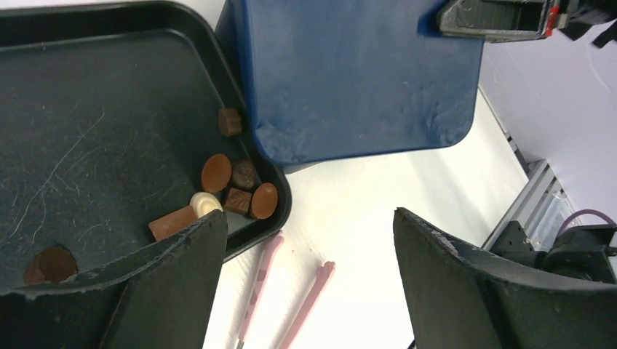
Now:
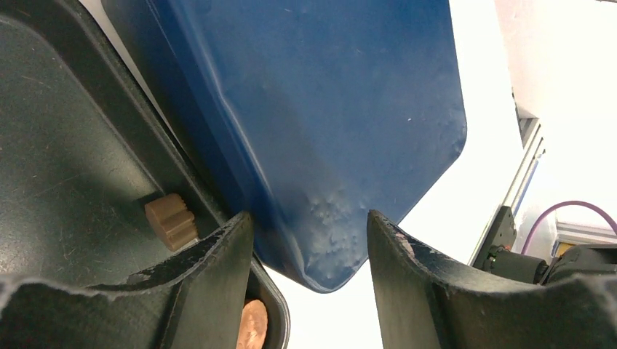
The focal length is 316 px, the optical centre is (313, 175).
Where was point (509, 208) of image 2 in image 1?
[518, 223]
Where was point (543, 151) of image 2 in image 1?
[559, 190]
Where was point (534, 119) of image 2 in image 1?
[541, 160]
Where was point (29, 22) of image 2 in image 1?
[189, 34]
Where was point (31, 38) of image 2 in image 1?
[188, 40]
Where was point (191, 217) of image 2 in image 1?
[240, 115]
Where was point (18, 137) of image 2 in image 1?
[175, 72]
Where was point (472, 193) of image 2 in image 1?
[468, 196]
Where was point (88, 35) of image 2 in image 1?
[210, 33]
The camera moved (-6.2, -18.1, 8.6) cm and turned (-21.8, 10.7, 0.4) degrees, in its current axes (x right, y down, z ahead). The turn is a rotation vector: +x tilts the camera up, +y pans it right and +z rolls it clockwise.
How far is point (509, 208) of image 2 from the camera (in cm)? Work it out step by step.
Match in image 1: (518, 223)
Lens distortion: small
Corrected for the turn = (518, 223) rotated by (21.8, -10.7, -0.4) degrees = (444, 101)
Shift in y = 101 - 208 = -107 px
Pixels from centre = 101 - 175 = -74 px
Depth = (focal length · move down - pixels from centre · move ahead) / shift = (316 · (-18.1) - (-74) · 8.6) / (-107) = (-5719.6 - (-636.4)) / (-107) = -5083.2 / (-107) = 47.5 cm
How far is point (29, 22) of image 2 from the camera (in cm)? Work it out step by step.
Match in image 1: (189, 34)
Lens distortion: small
Corrected for the turn = (189, 34) rotated by (21.8, -10.7, -0.4) degrees = (53, -183)
Shift in y = -183 - 22 = -205 px
Pixels from centre = -183 - 175 = -358 px
Depth = (focal length · move down - pixels from centre · move ahead) / shift = (316 · (-18.1) - (-358) · 8.6) / (-205) = (-5719.6 - (-3078.8)) / (-205) = -2640.8 / (-205) = 12.9 cm
